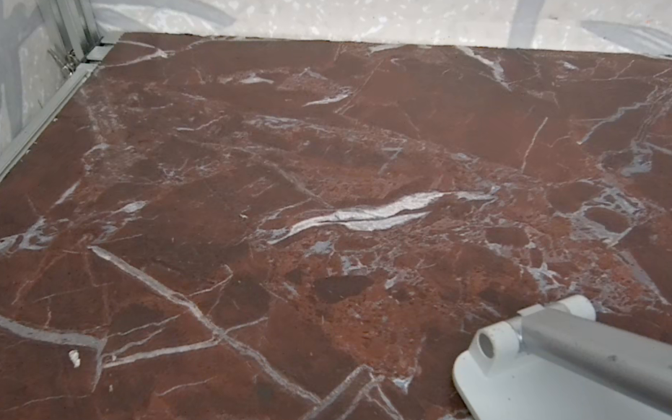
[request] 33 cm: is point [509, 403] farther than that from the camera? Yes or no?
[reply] No.
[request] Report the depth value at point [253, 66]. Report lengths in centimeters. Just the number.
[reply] 37.2
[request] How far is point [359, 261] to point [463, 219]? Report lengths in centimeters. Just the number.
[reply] 6.3
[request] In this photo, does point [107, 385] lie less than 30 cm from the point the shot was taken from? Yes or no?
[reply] Yes.
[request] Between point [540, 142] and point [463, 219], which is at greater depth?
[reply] point [540, 142]
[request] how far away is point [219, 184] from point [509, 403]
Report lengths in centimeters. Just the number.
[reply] 18.0
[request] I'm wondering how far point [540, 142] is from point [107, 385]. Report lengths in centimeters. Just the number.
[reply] 27.1
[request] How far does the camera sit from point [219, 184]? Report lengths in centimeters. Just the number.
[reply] 27.6
